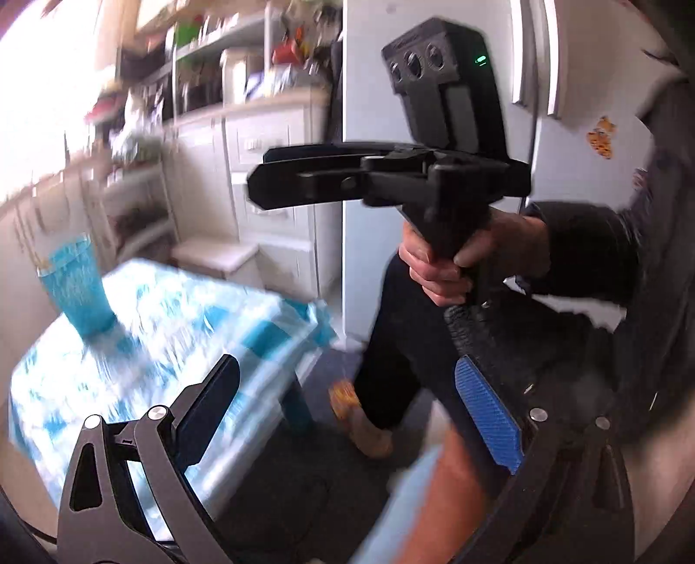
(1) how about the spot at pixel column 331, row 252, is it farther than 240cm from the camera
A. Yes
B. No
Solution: B. No
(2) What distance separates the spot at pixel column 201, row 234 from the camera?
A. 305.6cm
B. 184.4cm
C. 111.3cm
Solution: C. 111.3cm
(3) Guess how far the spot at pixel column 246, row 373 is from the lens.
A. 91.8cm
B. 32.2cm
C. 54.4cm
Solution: B. 32.2cm
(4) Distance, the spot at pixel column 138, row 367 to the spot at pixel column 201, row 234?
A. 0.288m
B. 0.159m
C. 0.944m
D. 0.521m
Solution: C. 0.944m
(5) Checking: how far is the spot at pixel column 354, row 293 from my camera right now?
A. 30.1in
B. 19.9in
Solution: A. 30.1in
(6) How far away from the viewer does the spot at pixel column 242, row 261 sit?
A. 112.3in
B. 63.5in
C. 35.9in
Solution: C. 35.9in
